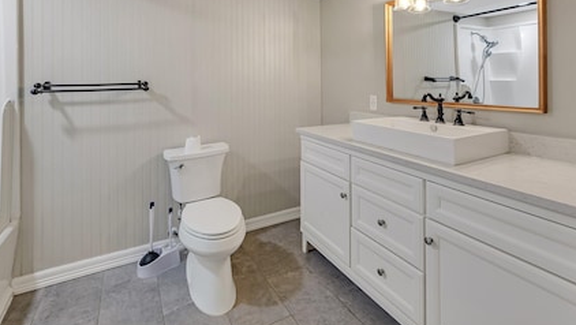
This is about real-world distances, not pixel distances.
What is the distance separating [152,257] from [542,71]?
2.43 m

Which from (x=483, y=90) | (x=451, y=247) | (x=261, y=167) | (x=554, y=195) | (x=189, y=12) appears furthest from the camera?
(x=261, y=167)

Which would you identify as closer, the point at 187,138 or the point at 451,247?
the point at 451,247

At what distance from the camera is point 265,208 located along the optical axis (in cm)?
288

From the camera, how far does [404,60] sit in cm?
218

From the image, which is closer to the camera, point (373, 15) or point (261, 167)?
point (373, 15)

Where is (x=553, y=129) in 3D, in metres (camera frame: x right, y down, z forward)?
(1.19, -0.16, 1.53)

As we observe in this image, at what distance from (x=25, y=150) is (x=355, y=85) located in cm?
230

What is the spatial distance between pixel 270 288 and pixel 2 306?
4.83 feet

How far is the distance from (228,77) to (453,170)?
1748mm

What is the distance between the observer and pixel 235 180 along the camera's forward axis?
2678 mm

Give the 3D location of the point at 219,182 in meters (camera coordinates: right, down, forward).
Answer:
(-0.49, 0.13, 2.31)

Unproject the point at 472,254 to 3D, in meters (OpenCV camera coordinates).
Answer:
(0.70, 0.34, 1.32)

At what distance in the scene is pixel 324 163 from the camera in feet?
6.95

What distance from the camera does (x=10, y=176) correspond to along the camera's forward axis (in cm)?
187

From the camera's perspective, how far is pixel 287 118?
113 inches

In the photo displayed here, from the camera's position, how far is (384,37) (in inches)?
90.6

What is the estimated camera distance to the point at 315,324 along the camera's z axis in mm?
1819

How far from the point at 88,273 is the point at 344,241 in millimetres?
1671

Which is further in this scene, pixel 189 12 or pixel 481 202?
pixel 189 12

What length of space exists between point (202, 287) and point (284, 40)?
1.98 metres

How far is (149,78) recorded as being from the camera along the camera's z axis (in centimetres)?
218

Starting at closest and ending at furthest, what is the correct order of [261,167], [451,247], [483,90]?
[451,247] → [483,90] → [261,167]
